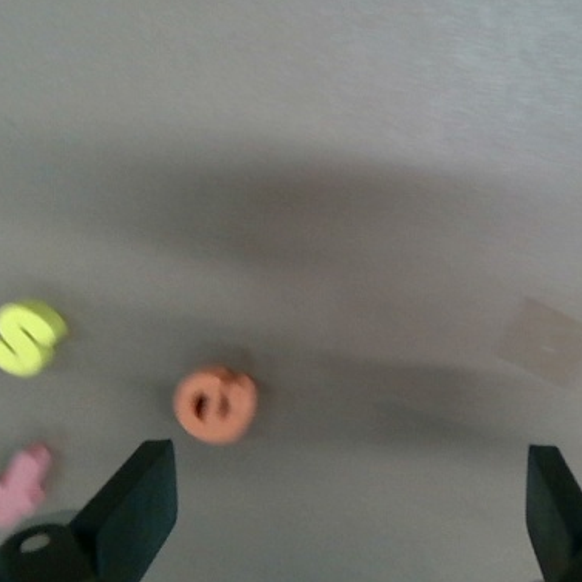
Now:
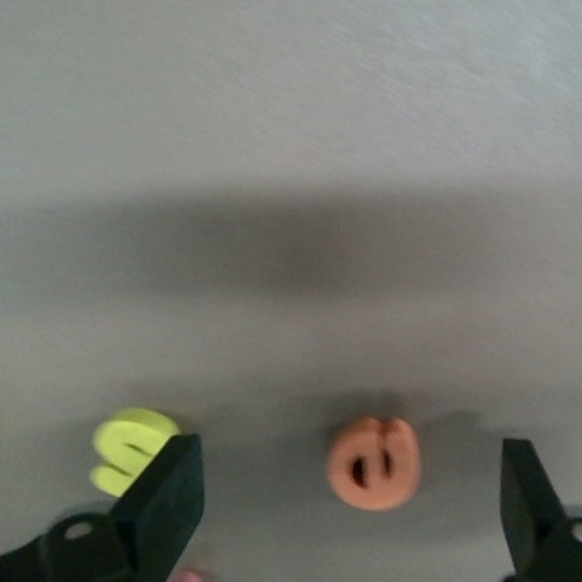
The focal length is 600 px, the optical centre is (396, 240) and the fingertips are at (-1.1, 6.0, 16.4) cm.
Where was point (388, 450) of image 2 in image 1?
[227, 396]
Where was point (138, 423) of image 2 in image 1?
[36, 315]
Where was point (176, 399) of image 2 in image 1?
[74, 304]
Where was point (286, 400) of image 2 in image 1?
[160, 332]
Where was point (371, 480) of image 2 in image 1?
[208, 416]
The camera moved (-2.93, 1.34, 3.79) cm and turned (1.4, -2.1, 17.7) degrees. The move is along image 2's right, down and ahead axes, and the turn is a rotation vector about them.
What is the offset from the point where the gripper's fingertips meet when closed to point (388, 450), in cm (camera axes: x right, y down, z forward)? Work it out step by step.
Match in image 1: (227, 396)
Lens distortion: small
Without the rotation = (227, 396) rotated by (-1.4, 2.1, -17.7) degrees = (306, 451)
Shift in x = 306 - 388 = -82 px
Pixels from centre = 306 - 396 = -90 px
Depth = (focal length * move right - pixels from centre * move ahead) / shift = (600 * (-2.93) - (-90) * 3.79) / (-82) = (-1758 - (-341.1)) / (-82) = -1416.9 / (-82) = 17.3 cm
Right of the camera = (x - centre x) * depth / focal length = (388 - 396) * 17.3 / 600 = -0.2 cm
Down from the camera = (y - centre y) * depth / focal length = (450 - 240) * 17.3 / 600 = 6.1 cm
From the fingertips = (right, down, depth) - fingertips = (-0.2, 6.1, 17.3) - (-1.1, 6.0, 16.4) = (0.9, 0.1, 0.9) cm
Would the fingertips close on that exact spot? maybe
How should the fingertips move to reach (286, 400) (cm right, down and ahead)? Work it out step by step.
Match in image 1: (160, 332)
Lens distortion: small
Without the rotation = (160, 332) rotated by (-1.4, 2.1, -17.7) degrees = (224, 409)
Shift in x = 224 - 286 = -62 px
Pixels from centre = 224 - 396 = -172 px
Depth = (focal length * move right - pixels from centre * move ahead) / shift = (600 * (-2.93) - (-172) * 3.79) / (-62) = (-1758 - (-651.88)) / (-62) = -1106.12 / (-62) = 17.8 cm
Right of the camera = (x - centre x) * depth / focal length = (286 - 396) * 17.8 / 600 = -3.3 cm
Down from the camera = (y - centre y) * depth / focal length = (400 - 240) * 17.8 / 600 = 4.7 cm
From the fingertips = (right, down, depth) - fingertips = (-3.3, 4.7, 17.8) - (-1.1, 6.0, 16.4) = (-2.2, -1.3, 1.4) cm
Would the fingertips close on that exact spot? no
